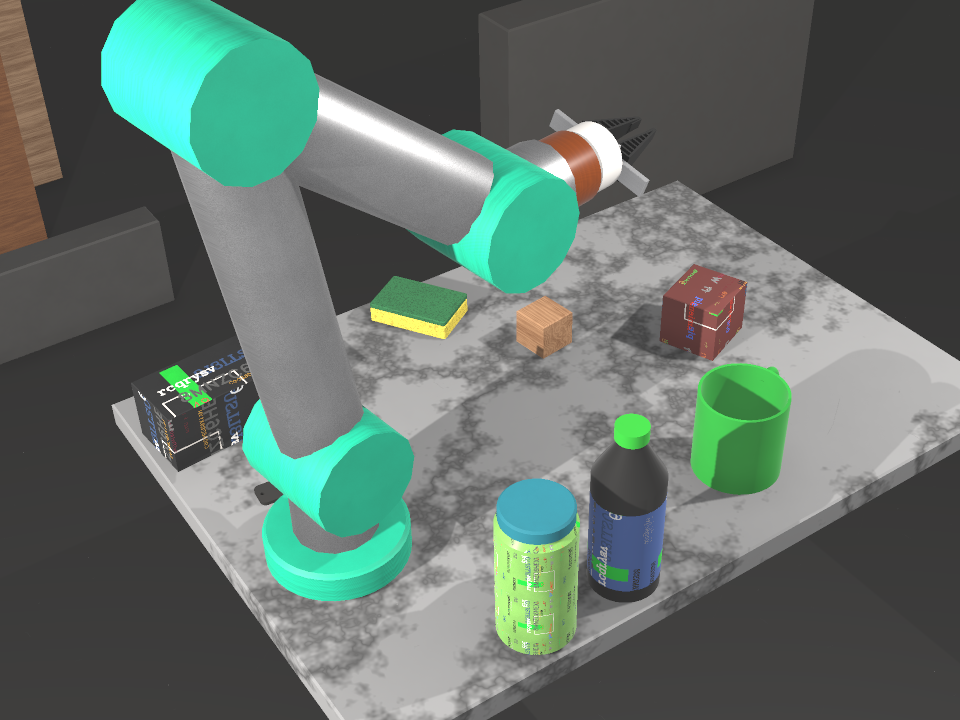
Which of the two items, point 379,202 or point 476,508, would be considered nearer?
point 379,202

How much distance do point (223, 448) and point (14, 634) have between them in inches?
45.99

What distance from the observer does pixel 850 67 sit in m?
3.959

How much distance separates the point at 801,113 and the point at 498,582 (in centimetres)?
287.3

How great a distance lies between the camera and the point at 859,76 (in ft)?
12.843

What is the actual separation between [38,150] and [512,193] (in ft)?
8.767

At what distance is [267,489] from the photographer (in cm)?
134.3

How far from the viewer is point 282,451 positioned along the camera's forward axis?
1168mm

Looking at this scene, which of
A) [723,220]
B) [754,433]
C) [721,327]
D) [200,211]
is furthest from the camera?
[723,220]

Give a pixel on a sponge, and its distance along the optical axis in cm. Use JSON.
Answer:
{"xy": [419, 307], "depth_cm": 153.9}

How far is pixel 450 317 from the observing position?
152.8 centimetres

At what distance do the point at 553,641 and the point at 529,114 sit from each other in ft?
6.395

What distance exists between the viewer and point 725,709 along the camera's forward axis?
220.6 cm

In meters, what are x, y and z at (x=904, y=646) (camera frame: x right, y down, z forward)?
(0.709, 0.478, 2.299)

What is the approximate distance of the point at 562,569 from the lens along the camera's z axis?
111.7 cm

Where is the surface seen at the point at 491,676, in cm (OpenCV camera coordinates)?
(1.0, 26.7, 116.3)

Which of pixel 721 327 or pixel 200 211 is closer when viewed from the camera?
pixel 200 211

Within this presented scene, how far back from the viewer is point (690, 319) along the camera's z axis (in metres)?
1.478
